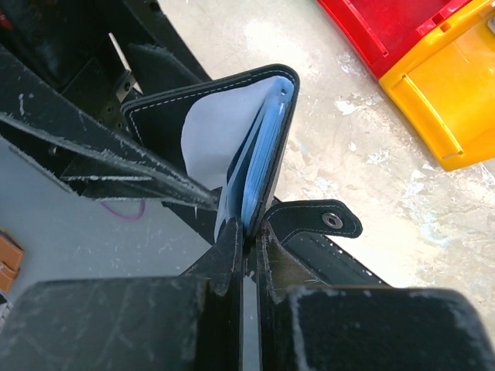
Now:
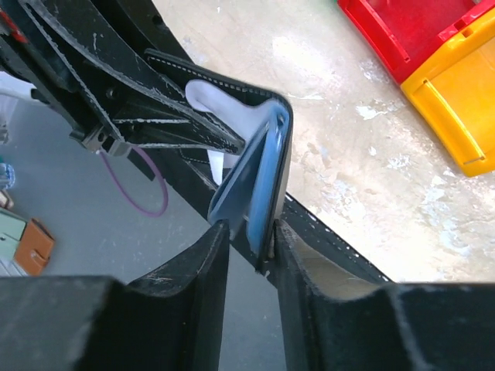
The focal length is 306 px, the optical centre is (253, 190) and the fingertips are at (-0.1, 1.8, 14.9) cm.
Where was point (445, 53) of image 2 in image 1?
[424, 48]
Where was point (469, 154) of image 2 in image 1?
[448, 148]
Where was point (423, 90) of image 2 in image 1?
[401, 84]
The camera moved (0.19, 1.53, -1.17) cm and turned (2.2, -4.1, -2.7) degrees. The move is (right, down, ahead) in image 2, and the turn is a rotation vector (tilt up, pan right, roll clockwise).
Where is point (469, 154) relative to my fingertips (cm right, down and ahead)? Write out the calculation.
Match in image 1: (448, 148)
Lens distortion: small, but the parallax is too slight for a reliable depth
Estimated depth ≈ 29.2 cm
Right of the camera ≈ 21.0 cm
Down from the camera ≈ -3.5 cm
Offset = (right, down, depth) - fingertips = (21.0, -3.5, 29.2) - (-0.1, 1.8, 14.9) = (21.1, -5.3, 14.3) cm
Between the fingers? no
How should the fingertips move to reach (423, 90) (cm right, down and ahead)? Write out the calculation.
Match in image 1: (401, 84)
Lens distortion: small, but the parallax is too slight for a reliable depth
Estimated depth ≈ 30.0 cm
Right of the camera ≈ 16.9 cm
Down from the camera ≈ -10.0 cm
Offset = (right, down, depth) - fingertips = (16.9, -10.0, 30.0) - (-0.1, 1.8, 14.9) = (17.0, -11.8, 15.1) cm
Between the fingers? no
